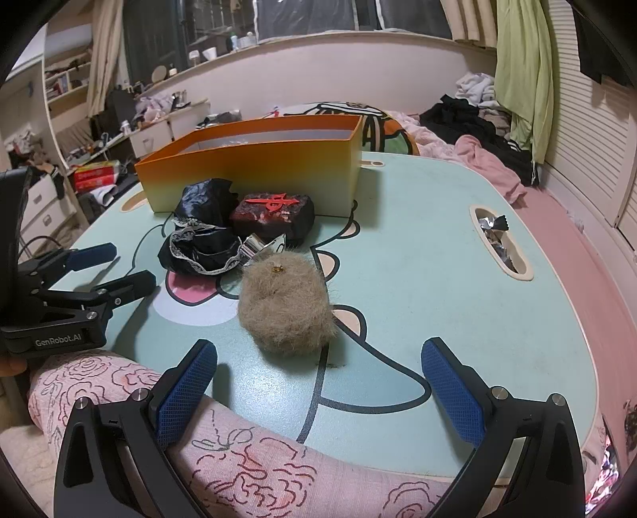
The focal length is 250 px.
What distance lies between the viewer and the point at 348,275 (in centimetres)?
15.4

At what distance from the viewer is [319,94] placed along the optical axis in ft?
3.788

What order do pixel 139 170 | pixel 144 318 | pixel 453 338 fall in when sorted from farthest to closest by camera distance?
pixel 139 170 > pixel 144 318 > pixel 453 338

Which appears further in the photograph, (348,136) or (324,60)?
(324,60)

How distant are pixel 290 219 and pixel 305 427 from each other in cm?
12.5

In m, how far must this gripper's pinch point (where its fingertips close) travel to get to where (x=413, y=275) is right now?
0.072

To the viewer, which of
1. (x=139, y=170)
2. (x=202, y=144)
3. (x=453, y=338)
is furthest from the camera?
(x=202, y=144)

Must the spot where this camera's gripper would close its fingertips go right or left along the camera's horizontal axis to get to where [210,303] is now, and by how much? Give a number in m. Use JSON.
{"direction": "left", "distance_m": 0.069}

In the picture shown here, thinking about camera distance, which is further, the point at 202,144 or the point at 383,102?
the point at 383,102

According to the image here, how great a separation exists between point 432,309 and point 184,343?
0.477ft

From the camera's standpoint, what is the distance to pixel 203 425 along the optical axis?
2.81 inches

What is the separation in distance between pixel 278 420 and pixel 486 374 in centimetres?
10.6

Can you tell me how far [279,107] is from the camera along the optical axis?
1.245m

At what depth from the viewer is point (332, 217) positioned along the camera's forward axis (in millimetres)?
202

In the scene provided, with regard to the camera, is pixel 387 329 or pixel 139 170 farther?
pixel 139 170

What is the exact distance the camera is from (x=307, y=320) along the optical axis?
3.92 inches

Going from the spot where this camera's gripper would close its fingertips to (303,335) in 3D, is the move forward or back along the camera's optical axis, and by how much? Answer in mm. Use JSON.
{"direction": "back", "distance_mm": 29}

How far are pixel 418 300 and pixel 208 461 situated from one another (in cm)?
13.2

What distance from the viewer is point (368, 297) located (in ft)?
0.461

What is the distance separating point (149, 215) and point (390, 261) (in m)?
0.275

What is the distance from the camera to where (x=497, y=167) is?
20.94 inches

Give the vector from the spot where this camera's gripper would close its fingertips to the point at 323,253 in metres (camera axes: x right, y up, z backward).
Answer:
(0.003, 0.048, -0.042)

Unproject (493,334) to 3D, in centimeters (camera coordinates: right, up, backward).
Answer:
(10.1, -3.7, -11.2)

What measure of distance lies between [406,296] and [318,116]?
0.230 metres

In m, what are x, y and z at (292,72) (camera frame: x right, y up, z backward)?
(-0.147, 1.148, -1.074)

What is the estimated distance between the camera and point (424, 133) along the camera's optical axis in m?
0.563

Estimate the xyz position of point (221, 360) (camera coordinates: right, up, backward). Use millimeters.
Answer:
(-51, -47, -116)
